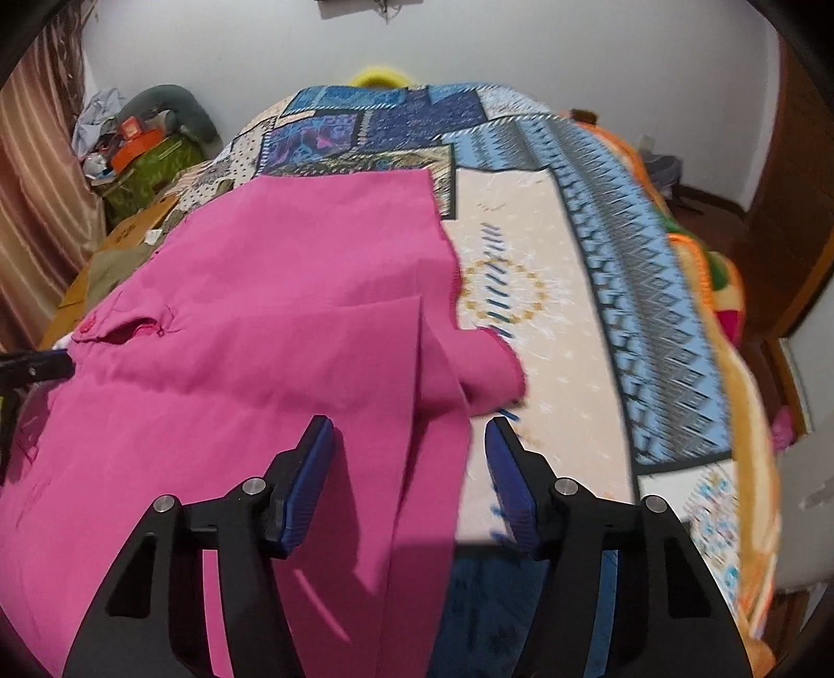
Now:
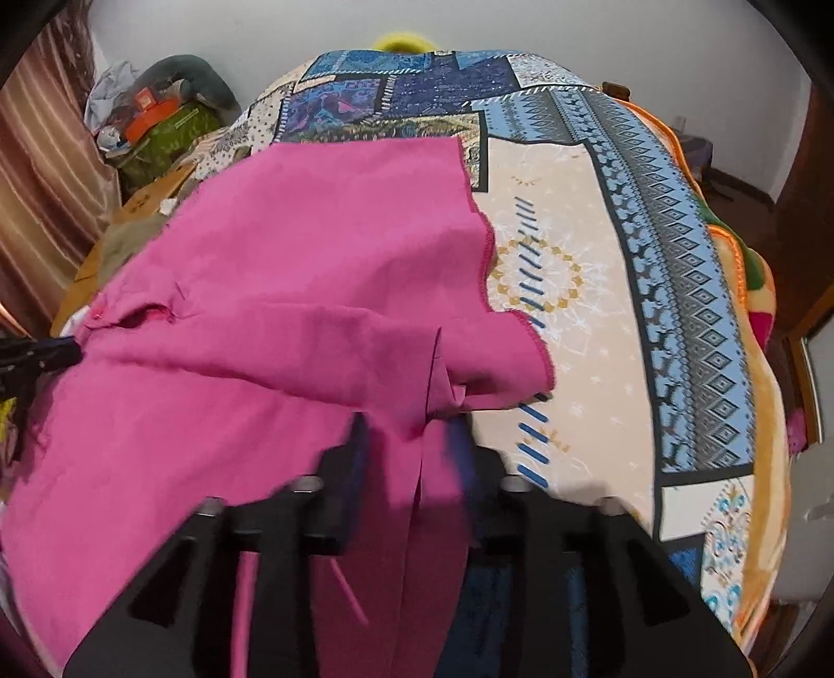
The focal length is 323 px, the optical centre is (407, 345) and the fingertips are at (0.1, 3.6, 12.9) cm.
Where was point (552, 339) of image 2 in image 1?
[519, 347]
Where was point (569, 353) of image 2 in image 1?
[535, 358]
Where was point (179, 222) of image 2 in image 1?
[166, 249]
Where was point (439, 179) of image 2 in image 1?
[410, 209]
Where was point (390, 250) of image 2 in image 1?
[366, 274]
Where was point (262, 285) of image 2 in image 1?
[246, 305]
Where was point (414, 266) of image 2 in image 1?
[387, 288]
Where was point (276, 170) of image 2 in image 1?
[259, 201]
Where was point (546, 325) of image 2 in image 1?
[512, 334]
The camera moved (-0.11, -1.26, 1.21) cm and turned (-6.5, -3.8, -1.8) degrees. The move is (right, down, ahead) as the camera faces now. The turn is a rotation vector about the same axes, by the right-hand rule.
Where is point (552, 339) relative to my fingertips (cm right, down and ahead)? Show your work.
Same point in image 1: (519, 347)
Lens distortion: small
With the camera's turn undone = (519, 347) rotated by (6.5, 3.8, 1.8) degrees = (545, 314)
Shift in y = 314 - 339 = -25 px
Pixels from centre = 314 - 345 = -31 px
Depth = (focal length * move down - pixels from centre * move ahead) / shift = (323 * (-1.26) - (-31) * 1.21) / (-25) = (-406.98 - (-37.51)) / (-25) = -369.47 / (-25) = 14.8 cm
Right of the camera ≈ 7.2 cm
Down from the camera ≈ -0.3 cm
From the fingertips = (right, down, depth) - fingertips = (7.2, -0.3, 14.8) - (0.1, 3.6, 12.9) = (7.1, -3.9, 1.9) cm
Between the fingers? no
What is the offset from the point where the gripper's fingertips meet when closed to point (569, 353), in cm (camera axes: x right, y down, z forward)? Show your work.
Same point in image 1: (535, 358)
Lens distortion: small
With the camera's turn undone = (535, 358) rotated by (6.5, 3.8, 1.8) degrees = (561, 326)
Shift in y = 326 - 353 = -27 px
Pixels from centre = 326 - 345 = -19 px
Depth = (focal length * move down - pixels from centre * move ahead) / shift = (323 * (-1.26) - (-19) * 1.21) / (-27) = (-406.98 - (-22.99)) / (-27) = -383.99 / (-27) = 14.2 cm
Right of the camera ≈ 7.8 cm
Down from the camera ≈ 0.4 cm
From the fingertips = (right, down, depth) - fingertips = (7.8, 0.4, 14.2) - (0.1, 3.6, 12.9) = (7.7, -3.2, 1.3) cm
Between the fingers? no
